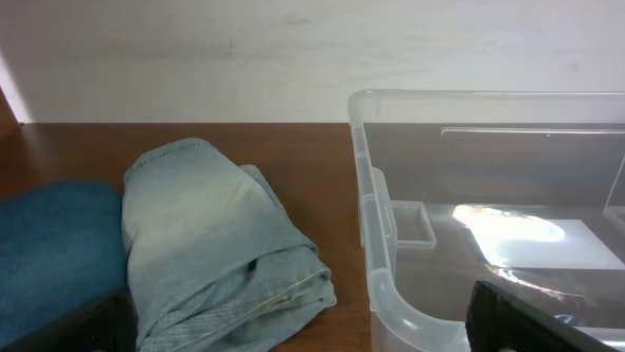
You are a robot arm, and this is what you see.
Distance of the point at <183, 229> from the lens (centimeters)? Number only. 30.6
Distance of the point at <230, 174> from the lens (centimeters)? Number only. 36.3
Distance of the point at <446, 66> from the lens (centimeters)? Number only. 57.1
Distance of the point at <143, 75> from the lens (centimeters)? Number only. 58.6
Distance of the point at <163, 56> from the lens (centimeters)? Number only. 57.0
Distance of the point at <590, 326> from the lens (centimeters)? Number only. 27.0
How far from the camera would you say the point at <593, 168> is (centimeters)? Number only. 37.7
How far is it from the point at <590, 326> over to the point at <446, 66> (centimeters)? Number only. 42.4
